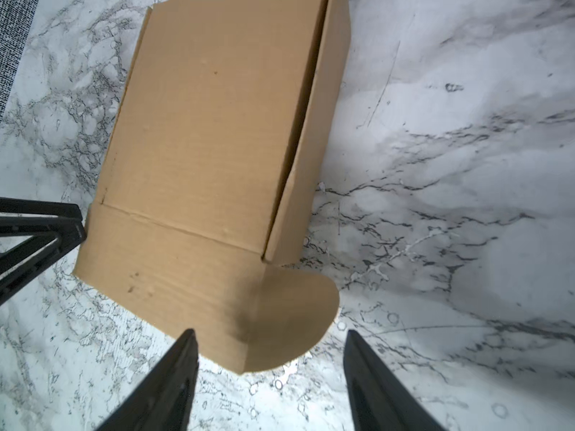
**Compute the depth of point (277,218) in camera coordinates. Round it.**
~11 cm.

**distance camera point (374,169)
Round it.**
~15 cm.

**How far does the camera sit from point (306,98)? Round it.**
~12 cm.

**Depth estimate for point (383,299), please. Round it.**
~14 cm.

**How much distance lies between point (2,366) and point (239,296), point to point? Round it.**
~41 cm.

